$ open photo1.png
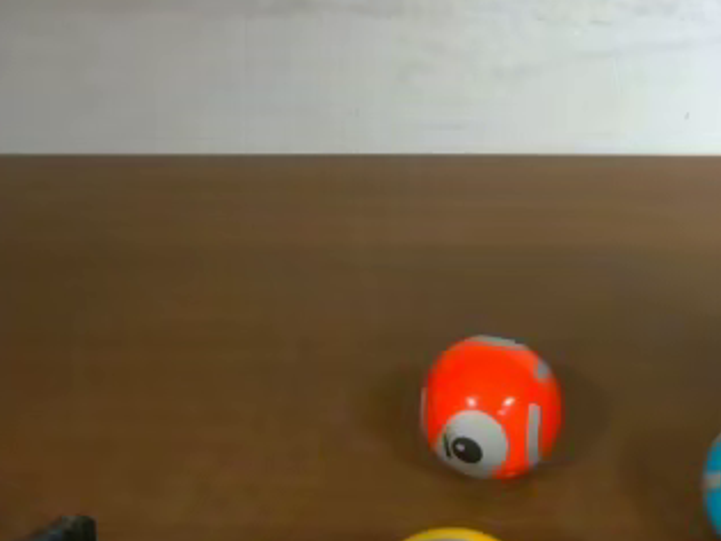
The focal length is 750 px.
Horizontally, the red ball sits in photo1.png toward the right.
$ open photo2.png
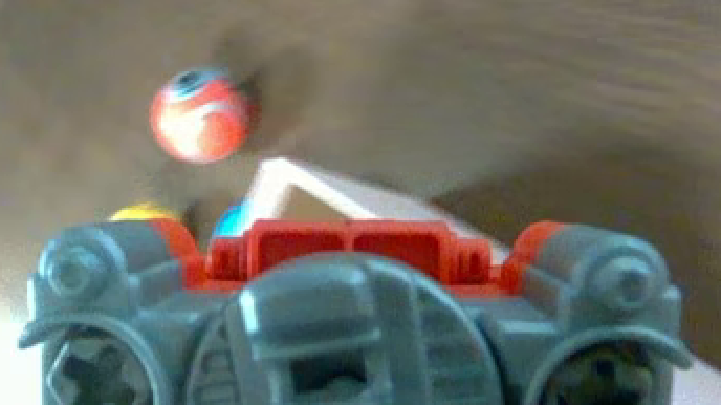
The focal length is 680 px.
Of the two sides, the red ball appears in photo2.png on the left.
